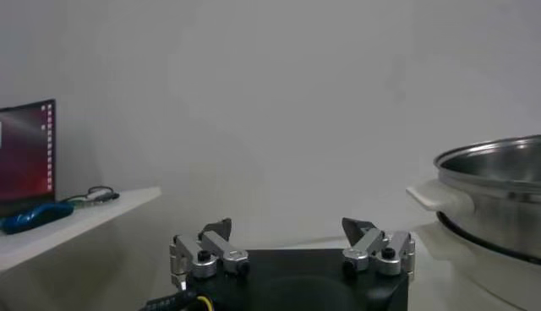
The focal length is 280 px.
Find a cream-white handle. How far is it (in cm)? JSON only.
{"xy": [440, 198], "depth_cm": 30.6}
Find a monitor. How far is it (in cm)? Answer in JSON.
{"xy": [27, 121], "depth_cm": 68.8}
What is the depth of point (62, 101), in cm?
77.5
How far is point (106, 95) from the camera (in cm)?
74.8
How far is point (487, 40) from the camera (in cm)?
58.6
